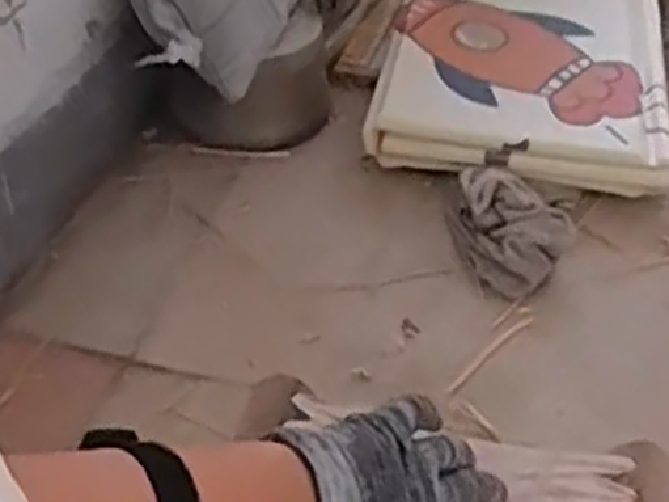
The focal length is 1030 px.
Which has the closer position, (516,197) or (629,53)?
(516,197)

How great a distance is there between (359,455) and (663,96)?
97.4 cm

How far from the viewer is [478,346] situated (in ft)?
3.566

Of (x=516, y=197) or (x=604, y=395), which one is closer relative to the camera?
(x=604, y=395)

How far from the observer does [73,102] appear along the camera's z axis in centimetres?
118.0

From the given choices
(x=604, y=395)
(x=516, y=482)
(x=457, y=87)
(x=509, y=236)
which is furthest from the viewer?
(x=457, y=87)

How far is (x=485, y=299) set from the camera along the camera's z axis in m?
1.133

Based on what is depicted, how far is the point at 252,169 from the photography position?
1.323m

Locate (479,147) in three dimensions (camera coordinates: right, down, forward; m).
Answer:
(0.176, -0.125, 1.242)

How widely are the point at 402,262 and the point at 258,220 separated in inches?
7.56

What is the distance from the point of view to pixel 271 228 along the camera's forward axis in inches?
48.89

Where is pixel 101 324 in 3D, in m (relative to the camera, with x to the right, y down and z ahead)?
(-0.249, 0.078, 1.107)

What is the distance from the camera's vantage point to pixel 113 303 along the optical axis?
1132 millimetres

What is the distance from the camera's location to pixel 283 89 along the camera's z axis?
133.4 cm

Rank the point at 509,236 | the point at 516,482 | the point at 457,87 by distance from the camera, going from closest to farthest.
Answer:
the point at 516,482, the point at 509,236, the point at 457,87

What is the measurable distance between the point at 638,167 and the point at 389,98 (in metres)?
0.315

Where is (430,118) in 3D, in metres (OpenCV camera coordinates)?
(0.118, -0.164, 1.273)

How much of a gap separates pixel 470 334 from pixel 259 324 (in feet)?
0.750

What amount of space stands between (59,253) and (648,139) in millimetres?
712

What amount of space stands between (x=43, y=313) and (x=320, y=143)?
0.435m

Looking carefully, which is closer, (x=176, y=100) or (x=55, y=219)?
(x=55, y=219)

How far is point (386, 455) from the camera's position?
49.7cm

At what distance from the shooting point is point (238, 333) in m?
1.118
